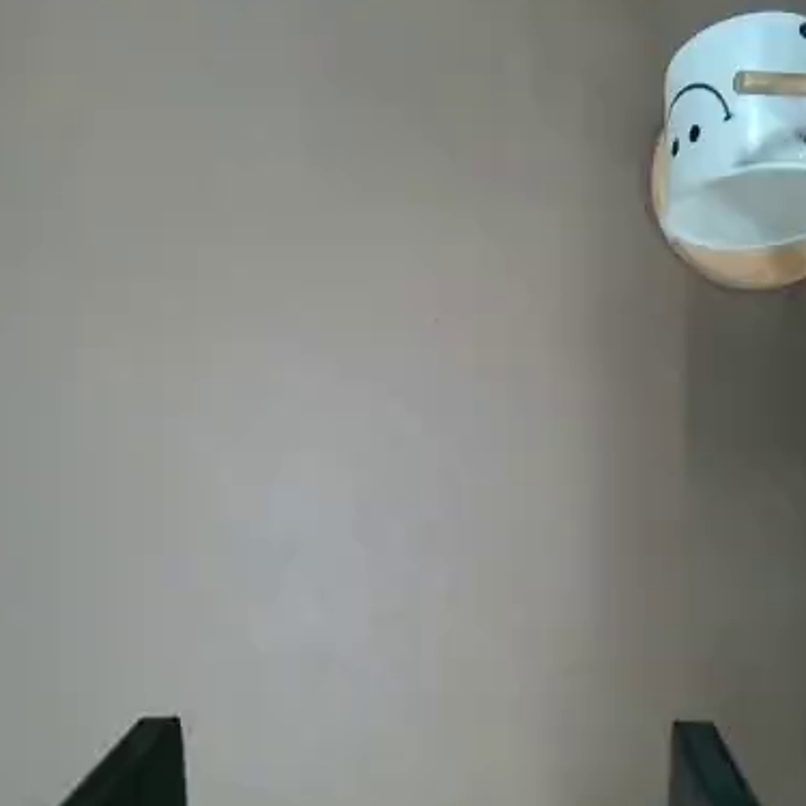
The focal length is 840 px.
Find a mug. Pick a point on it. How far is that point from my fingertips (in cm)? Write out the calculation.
Where the fingertips would meet: pixel (432, 733), depth ≈ 15.6 cm
Mug: pixel (757, 162), depth ≈ 39.6 cm
Forward = object depth − fingertip depth = 39.6 − 15.6 = 24.0 cm
Right of the fingertips ≈ 14.2 cm
Down from the fingertips ≈ -19.4 cm
Total distance = √(forward² + right² + down²) = √(24.0² + 14.2² + (-19.4)²) = 34.0 cm
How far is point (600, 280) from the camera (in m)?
0.606
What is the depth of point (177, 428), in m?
0.621
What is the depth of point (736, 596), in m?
0.641
